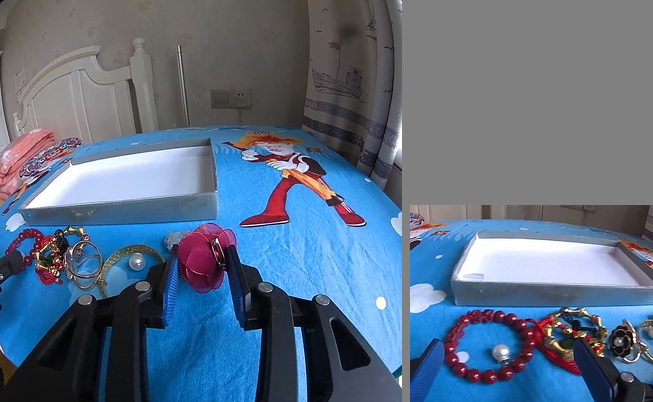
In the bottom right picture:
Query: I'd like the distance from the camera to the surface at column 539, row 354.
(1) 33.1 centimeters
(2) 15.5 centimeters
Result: 2
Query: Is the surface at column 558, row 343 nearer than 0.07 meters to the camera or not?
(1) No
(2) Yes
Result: 1
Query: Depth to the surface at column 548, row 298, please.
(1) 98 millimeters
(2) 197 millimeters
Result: 2
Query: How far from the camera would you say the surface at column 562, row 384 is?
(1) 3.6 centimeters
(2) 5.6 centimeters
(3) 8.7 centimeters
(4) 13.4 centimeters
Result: 4
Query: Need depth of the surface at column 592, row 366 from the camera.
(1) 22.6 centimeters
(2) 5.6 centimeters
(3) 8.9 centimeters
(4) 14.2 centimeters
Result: 3
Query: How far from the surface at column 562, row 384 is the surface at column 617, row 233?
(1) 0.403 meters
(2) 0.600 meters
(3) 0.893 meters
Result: 2
